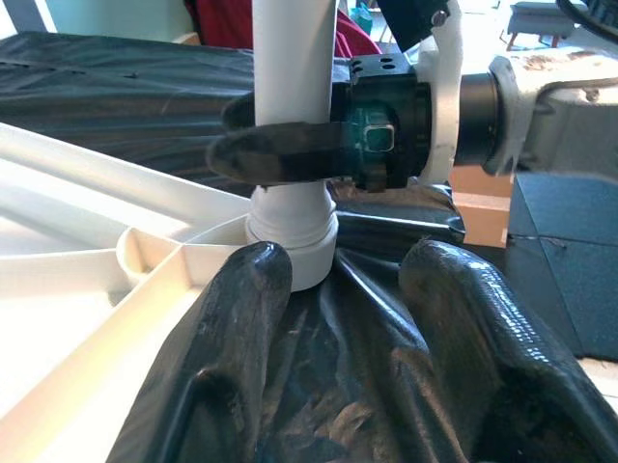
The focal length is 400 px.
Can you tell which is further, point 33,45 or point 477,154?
point 33,45

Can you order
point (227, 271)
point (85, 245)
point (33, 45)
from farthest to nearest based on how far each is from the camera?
1. point (33, 45)
2. point (85, 245)
3. point (227, 271)

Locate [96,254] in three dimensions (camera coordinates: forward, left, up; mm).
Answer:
(204, 115, -12)

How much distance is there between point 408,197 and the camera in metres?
0.289

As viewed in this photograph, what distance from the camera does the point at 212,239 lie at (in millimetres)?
211

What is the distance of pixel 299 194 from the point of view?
192 mm

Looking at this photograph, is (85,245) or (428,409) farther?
(85,245)

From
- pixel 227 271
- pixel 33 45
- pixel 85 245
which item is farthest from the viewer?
pixel 33 45

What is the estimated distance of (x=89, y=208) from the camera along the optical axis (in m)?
0.241

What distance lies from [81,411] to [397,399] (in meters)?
0.132

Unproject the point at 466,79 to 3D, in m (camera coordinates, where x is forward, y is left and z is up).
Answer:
(0.180, -0.071, 0.070)

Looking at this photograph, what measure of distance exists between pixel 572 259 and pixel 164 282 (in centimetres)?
108.3

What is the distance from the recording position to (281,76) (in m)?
0.162

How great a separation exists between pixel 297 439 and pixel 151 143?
0.901 feet

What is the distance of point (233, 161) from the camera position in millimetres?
167

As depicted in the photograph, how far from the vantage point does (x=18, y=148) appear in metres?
0.283

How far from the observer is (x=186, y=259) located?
202mm

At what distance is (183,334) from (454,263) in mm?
52

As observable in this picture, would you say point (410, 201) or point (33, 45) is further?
point (33, 45)

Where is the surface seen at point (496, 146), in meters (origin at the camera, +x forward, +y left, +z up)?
(0.190, -0.089, 0.041)

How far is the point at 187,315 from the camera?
6.8 cm

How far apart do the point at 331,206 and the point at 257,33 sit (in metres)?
0.093
